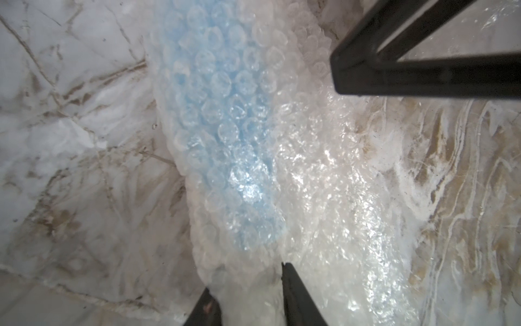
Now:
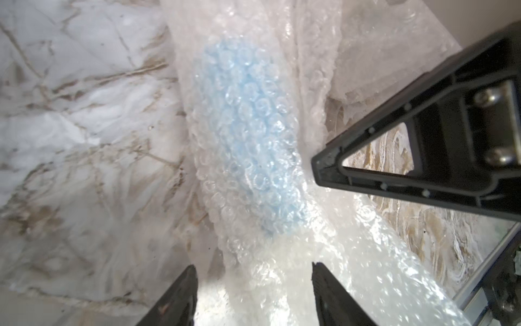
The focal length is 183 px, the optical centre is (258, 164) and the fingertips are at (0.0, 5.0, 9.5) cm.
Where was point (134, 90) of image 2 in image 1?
[136, 86]
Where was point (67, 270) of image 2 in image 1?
[86, 271]
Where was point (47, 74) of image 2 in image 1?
[58, 80]
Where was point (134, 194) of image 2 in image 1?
[141, 197]
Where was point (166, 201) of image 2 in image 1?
[173, 206]
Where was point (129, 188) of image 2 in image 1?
[136, 192]
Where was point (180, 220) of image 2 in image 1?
[188, 226]
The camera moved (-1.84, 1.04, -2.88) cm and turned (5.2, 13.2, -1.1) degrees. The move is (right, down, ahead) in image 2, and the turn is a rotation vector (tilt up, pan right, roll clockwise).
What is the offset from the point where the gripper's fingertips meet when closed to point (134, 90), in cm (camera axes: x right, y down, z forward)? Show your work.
In image 1: (136, 86)
Lens distortion: small
Corrected for the turn = (136, 86) rotated by (-5.2, -13.2, 1.1) degrees = (71, 88)
Shift in x = 71 - 134 = -63 px
Pixels from centre = 71 - 258 = -187 px
Depth = (focal length · move right - pixels from centre · move ahead) / shift = (183 · (-1.84) - (-187) · (-2.88)) / (-63) = (-336.72 - 538.56) / (-63) = -875.28 / (-63) = 13.9 cm
Right of the camera ≈ -9.5 cm
Down from the camera ≈ -5.3 cm
From the fingertips = (right, down, depth) - fingertips = (-9.5, -5.3, 13.9) - (0.0, 5.0, 9.5) = (-9.5, -10.3, 4.4) cm
Between the fingers? no
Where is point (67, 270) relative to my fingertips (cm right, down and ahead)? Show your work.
In image 1: (86, 271)
Lens distortion: small
Corrected for the turn = (86, 271) rotated by (-5.2, -13.2, 1.1) degrees = (-41, 331)
Shift in x = -41 - 67 = -108 px
Pixels from centre = -41 - 258 = -299 px
Depth = (focal length · move right - pixels from centre · move ahead) / shift = (183 · (-1.84) - (-299) · (-2.88)) / (-108) = (-336.72 - 861.12) / (-108) = -1197.84 / (-108) = 11.1 cm
Right of the camera ≈ -11.7 cm
Down from the camera ≈ 6.0 cm
From the fingertips = (right, down, depth) - fingertips = (-11.7, 6.0, 11.1) - (0.0, 5.0, 9.5) = (-11.7, 1.0, 1.6) cm
Between the fingers? no
